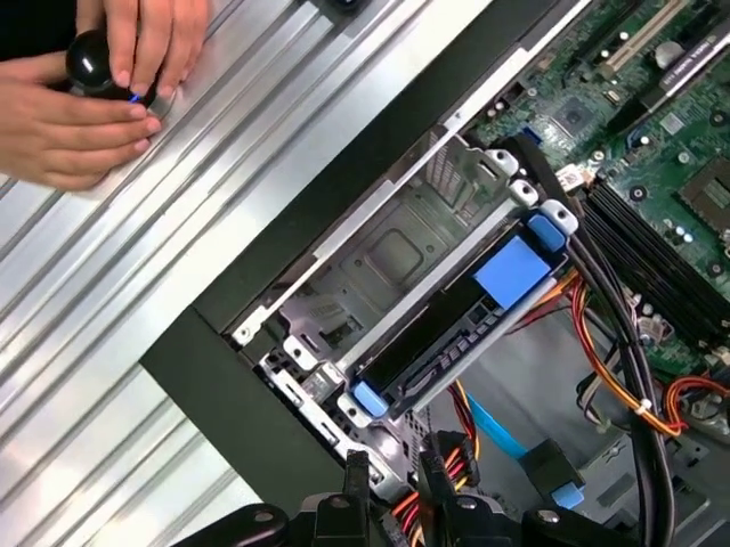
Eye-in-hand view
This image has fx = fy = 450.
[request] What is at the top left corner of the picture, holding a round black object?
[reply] A person's hands
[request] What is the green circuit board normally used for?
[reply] It connects a computer's main parts so they can work together.
[request] Depth of the spot at (391,67) from the viewer?
[reply] 35.4 centimetres
[request] Range to the point at (456,343)?
[reply] 20.0 centimetres
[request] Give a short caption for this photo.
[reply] Gripper over an open computer case
